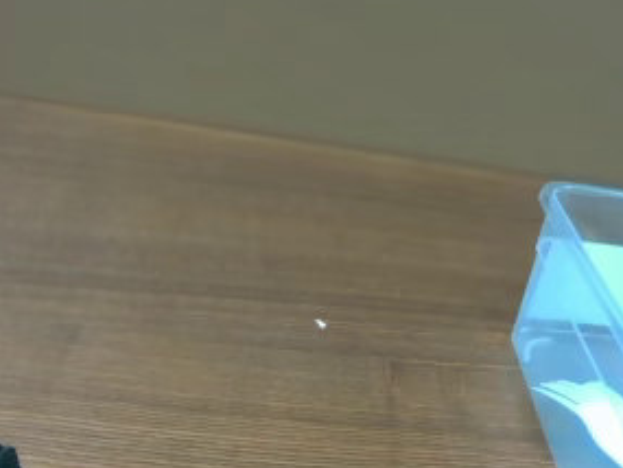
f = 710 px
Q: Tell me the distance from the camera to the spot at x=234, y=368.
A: around 366 millimetres
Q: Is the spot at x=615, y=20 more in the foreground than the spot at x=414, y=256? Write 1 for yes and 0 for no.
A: 0
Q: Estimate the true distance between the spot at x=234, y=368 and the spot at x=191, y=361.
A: around 22 millimetres
